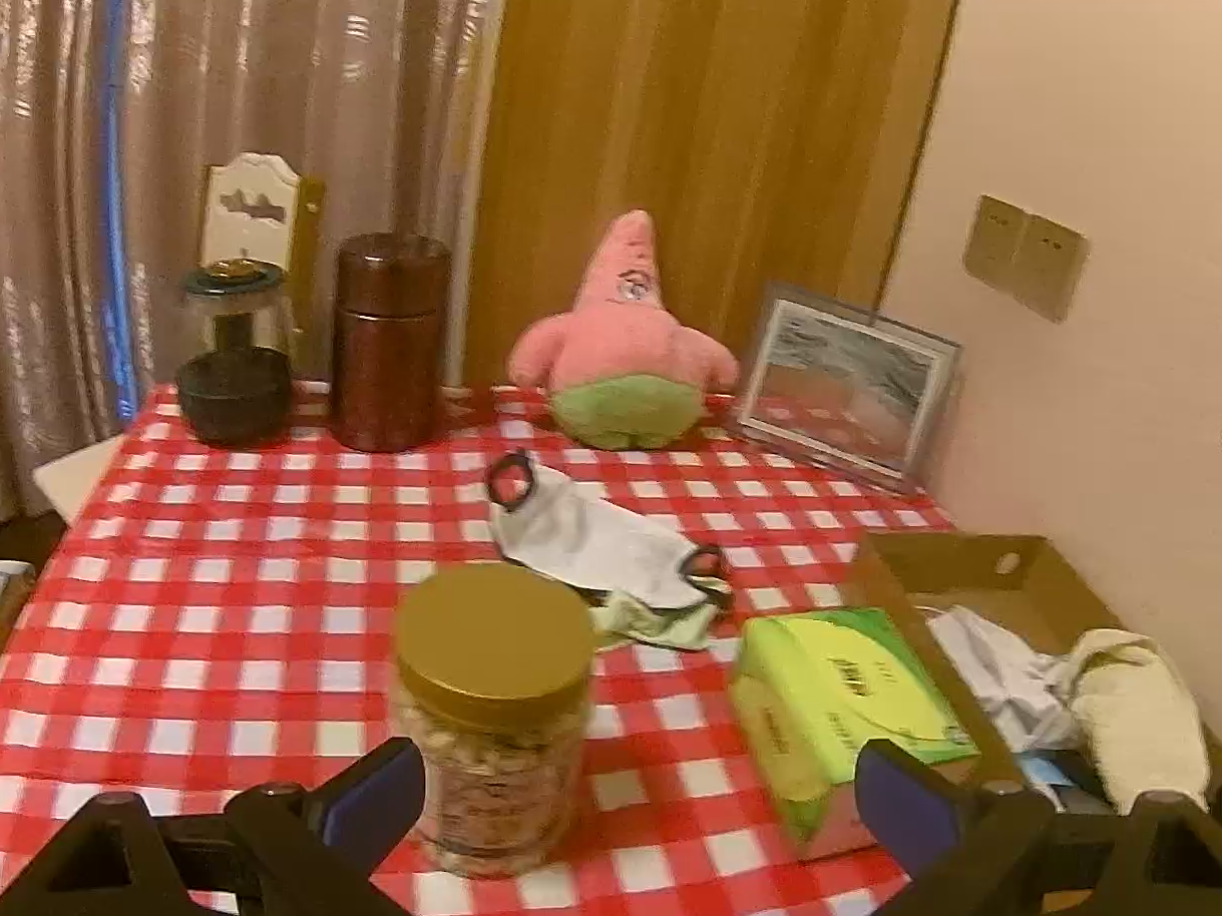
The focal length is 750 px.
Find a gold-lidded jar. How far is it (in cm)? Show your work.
Pixel: (490, 643)
Edges: (395, 716), (585, 722)
Apparent size = √((585 - 395)² + (722 - 716)²) = 190 px
Actual size ≈ 8.6 cm
Distance = focal length × actual size / apparent size = 750 × 8.6 / 190 = 33.9 cm
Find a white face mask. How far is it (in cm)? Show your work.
Pixel: (551, 526)
Edges: (488, 492), (705, 599)
Apparent size = √((705 - 488)² + (599 - 492)²) = 242 px
Actual size ≈ 17.9 cm
Distance = focal length × actual size / apparent size = 750 × 17.9 / 242 = 55.5 cm
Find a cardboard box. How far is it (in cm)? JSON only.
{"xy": [1013, 580], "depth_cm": 65.2}
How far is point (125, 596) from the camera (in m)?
0.459
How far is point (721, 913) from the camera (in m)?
0.367
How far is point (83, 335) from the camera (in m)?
1.313
